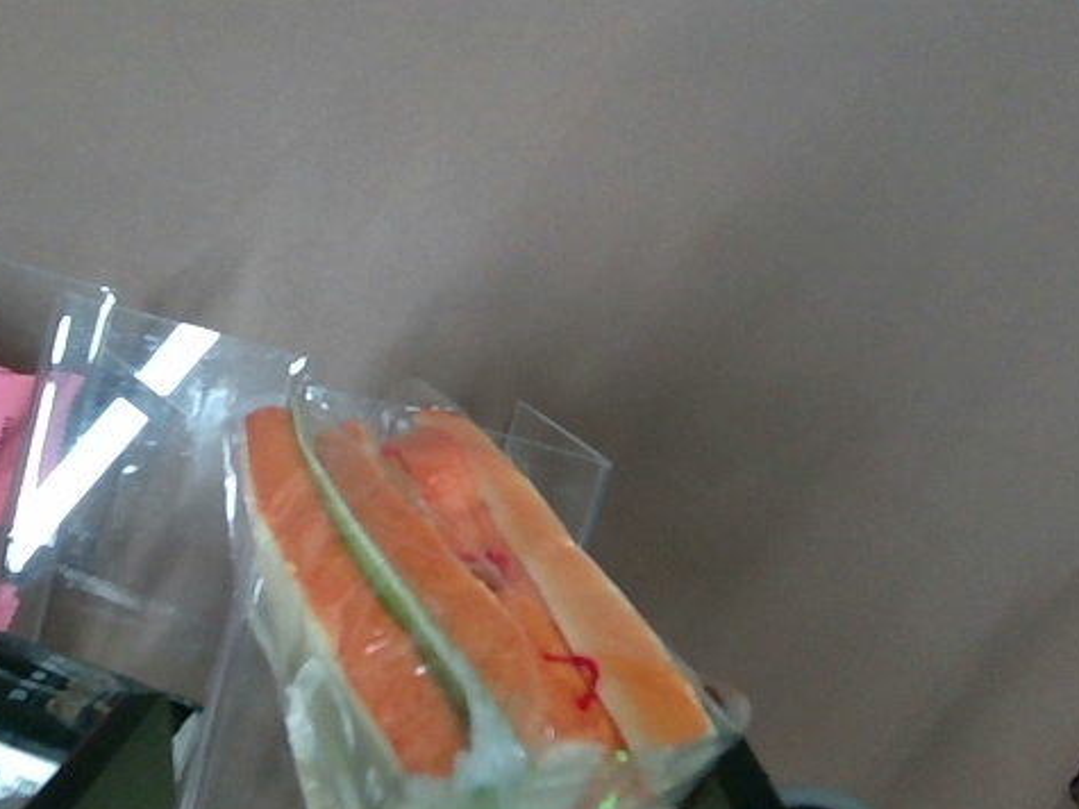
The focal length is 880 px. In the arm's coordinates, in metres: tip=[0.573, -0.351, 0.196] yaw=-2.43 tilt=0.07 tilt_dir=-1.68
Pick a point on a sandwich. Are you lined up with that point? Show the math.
Sandwich: at (464, 648)
Where the gripper would land: (429, 699)
Offset right in the image ~ 0.005 m
Offset up in the image ~ 0.022 m
Image right, in the arm's axes = (cos(yaw), sin(yaw)) = (cos(-2.43), sin(-2.43)) = (-0.757, -0.653)
Image up, in the arm's axes = (-sin(yaw), cos(yaw)) = (0.653, -0.757)
Move = offset right * image right + offset up * image up = 0.005 * (-0.757, -0.653) + 0.022 * (0.653, -0.757) = (0.011, -0.020) m
New position = tip + move = (0.573, -0.351) + (0.011, -0.020) = (0.584, -0.371) m
Length of the move = sqrt(0.011**2 + (-0.020)**2) = 0.023 m
Lined up (within 0.02 m)? 0.023 >= 0.02, so no
